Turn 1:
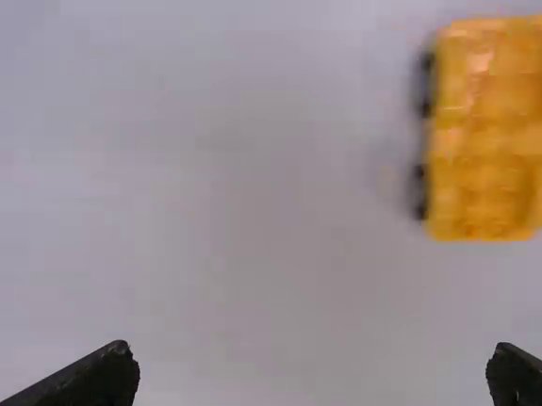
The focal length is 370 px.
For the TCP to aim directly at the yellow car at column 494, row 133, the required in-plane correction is 7.4 centimetres right and 4.3 centimetres up.
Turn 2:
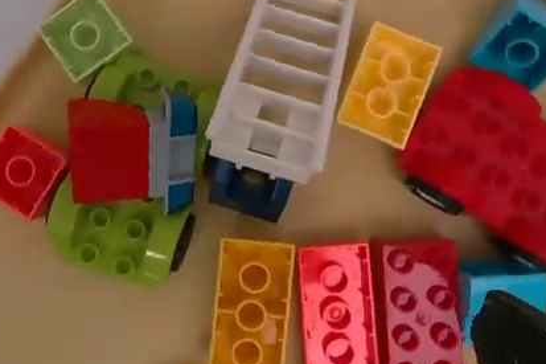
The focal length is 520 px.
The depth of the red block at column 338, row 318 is 23.0 centimetres.
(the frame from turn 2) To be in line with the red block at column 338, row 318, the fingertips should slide 5.1 centimetres right.
